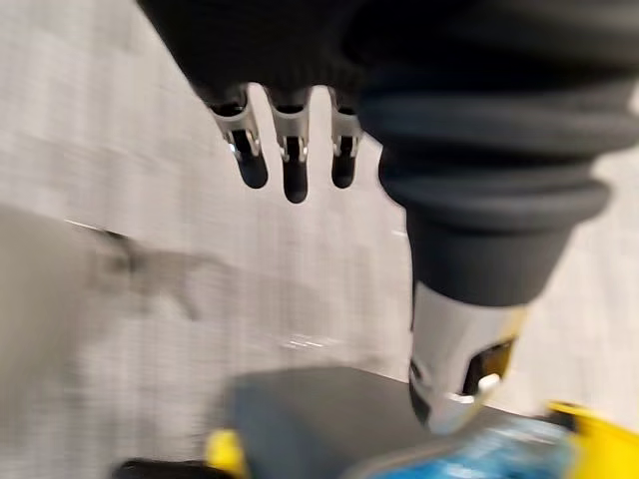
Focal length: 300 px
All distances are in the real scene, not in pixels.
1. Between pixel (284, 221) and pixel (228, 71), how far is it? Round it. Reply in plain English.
It comes to 51 cm.
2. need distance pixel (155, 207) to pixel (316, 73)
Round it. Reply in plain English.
Approximately 49 cm.
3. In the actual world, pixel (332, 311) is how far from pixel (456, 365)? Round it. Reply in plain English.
I get 52 cm.
